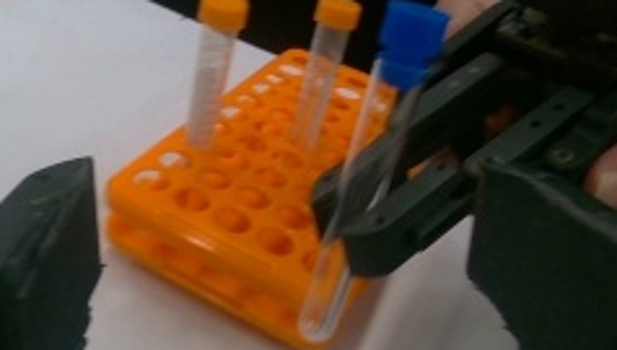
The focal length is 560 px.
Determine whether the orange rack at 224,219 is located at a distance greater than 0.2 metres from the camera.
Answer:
Yes.
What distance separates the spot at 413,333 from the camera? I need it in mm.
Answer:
301 millimetres.
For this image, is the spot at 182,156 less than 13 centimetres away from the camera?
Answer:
No.
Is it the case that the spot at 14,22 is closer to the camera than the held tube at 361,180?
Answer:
No.
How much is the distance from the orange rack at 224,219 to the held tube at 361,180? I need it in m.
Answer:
0.109 metres.
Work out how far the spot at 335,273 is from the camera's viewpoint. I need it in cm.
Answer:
18.5 centimetres.
